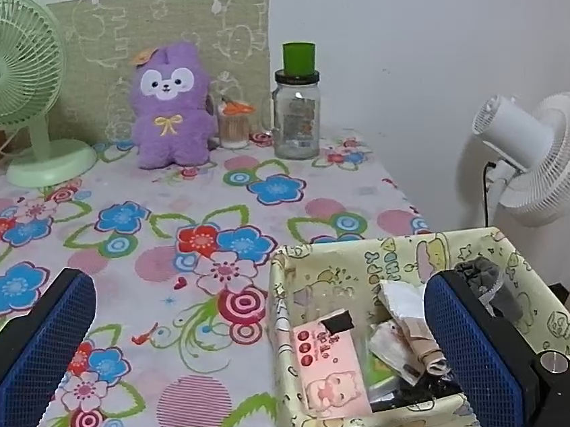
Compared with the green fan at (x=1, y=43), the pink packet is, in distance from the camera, closer.
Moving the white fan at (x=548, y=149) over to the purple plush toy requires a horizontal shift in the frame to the left.
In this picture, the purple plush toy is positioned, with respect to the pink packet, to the left.
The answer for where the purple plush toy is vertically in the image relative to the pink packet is up.
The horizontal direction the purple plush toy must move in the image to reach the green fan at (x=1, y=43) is left.
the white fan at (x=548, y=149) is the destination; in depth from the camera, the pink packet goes farther
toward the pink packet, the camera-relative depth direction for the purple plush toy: closer
